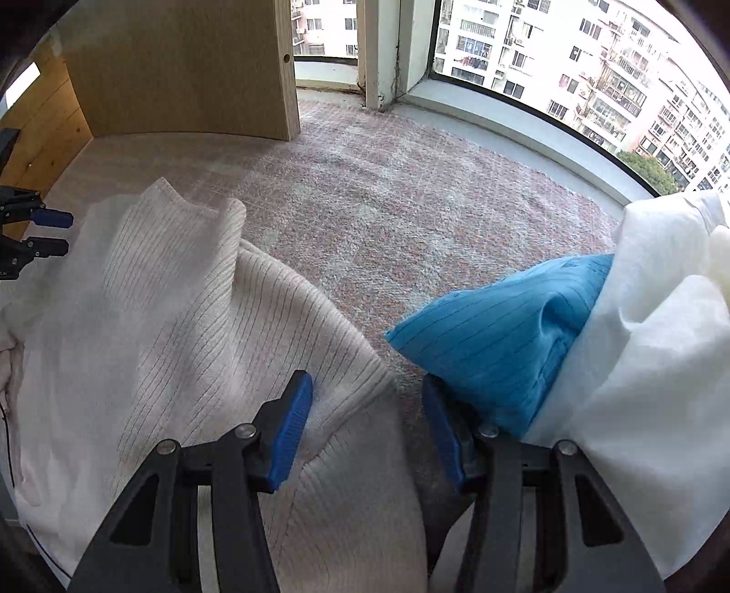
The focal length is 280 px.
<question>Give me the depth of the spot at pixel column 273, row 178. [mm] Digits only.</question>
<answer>170</answer>
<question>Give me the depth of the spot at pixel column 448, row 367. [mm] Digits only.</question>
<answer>86</answer>
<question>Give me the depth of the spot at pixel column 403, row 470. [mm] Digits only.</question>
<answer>104</answer>
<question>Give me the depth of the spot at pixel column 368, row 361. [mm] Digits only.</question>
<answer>117</answer>
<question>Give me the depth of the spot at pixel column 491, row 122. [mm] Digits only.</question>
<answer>179</answer>
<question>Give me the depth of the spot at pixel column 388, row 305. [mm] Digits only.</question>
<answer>135</answer>
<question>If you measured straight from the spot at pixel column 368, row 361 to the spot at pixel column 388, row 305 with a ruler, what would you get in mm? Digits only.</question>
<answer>32</answer>
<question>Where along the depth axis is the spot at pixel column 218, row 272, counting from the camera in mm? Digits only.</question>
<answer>131</answer>
